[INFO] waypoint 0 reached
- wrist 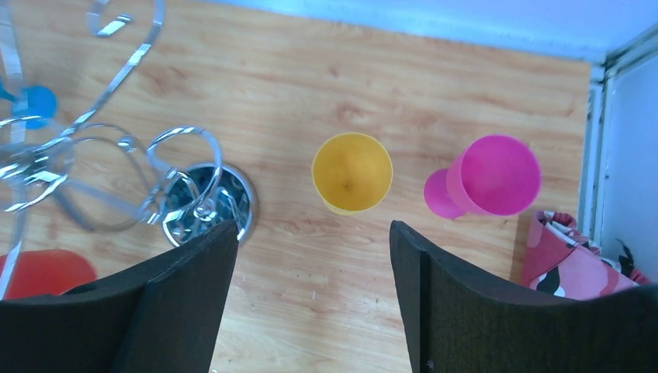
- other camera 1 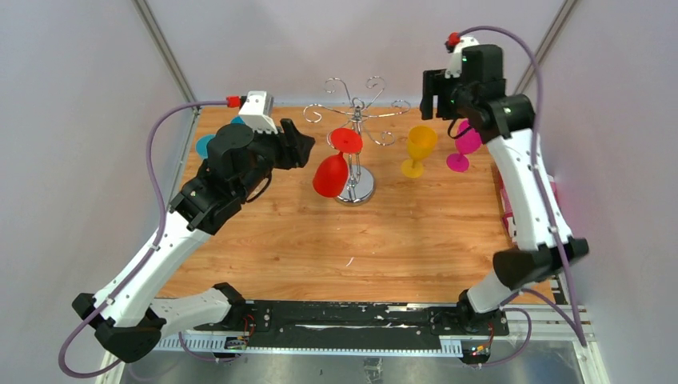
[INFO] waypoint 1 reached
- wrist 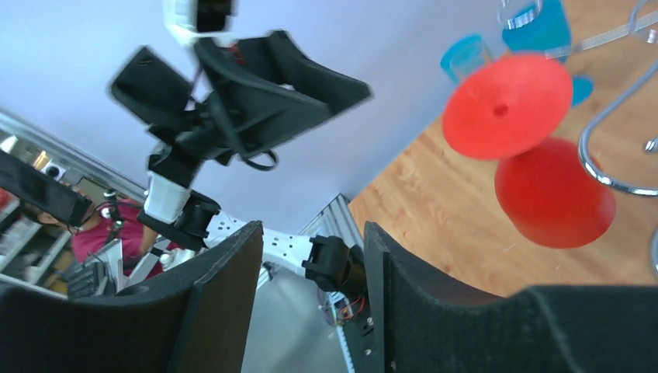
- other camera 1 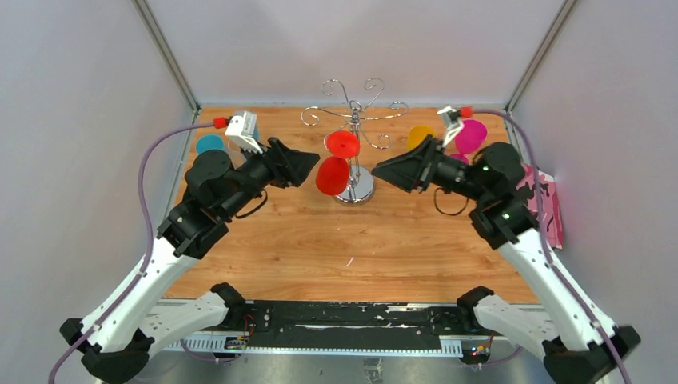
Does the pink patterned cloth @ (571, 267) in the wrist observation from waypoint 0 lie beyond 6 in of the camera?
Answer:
yes
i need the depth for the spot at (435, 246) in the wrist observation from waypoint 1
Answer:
It's 23.5 in away.
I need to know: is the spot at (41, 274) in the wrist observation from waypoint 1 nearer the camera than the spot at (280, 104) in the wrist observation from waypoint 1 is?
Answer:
no
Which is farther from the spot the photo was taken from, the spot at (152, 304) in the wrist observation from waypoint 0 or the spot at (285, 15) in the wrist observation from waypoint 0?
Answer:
The farther one is the spot at (285, 15) in the wrist observation from waypoint 0.
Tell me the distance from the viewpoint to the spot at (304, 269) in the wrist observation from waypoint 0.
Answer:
Its depth is about 19.3 in.
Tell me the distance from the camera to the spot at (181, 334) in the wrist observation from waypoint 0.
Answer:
Approximately 3.6 in.
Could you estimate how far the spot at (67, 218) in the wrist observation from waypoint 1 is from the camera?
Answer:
About 27.1 in.
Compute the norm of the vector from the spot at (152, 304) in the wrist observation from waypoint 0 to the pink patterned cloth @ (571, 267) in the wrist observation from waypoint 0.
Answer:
Around 18.5 in, point to point.
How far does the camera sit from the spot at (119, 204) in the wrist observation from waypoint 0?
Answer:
About 20.2 in.
